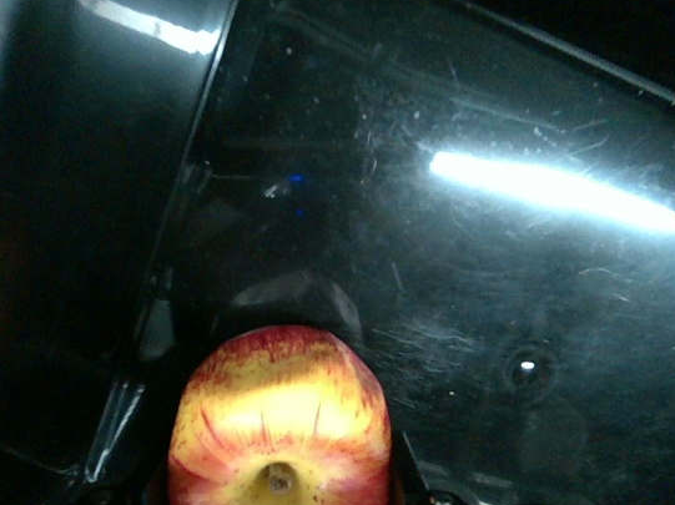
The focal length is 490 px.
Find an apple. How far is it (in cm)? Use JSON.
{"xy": [280, 449], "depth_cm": 12.3}
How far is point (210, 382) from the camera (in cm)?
13.5
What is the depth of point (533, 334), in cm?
18.5
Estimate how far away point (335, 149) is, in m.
0.166
